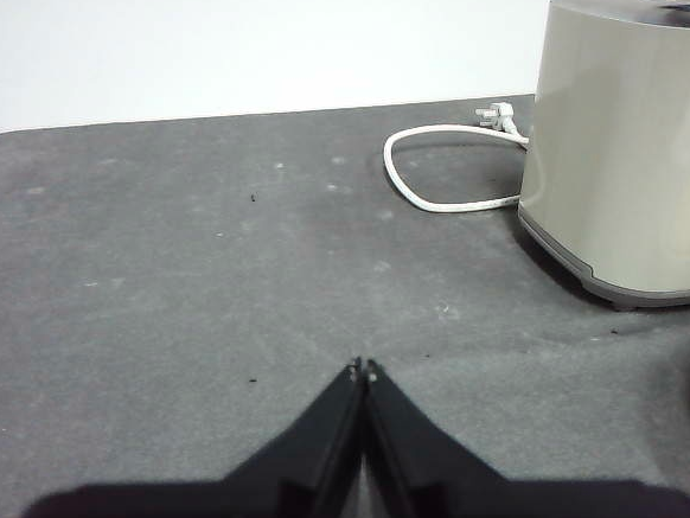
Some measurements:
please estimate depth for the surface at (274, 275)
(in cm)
Its depth is about 39.8 centimeters.
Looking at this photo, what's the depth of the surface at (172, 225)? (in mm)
That's 471 millimeters.
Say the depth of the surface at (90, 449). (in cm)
Approximately 27.0 centimeters.
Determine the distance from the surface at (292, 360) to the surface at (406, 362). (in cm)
Roughly 6.7 centimeters.
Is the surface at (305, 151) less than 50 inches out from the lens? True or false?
True
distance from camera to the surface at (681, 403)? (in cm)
27.6 centimeters from the camera.
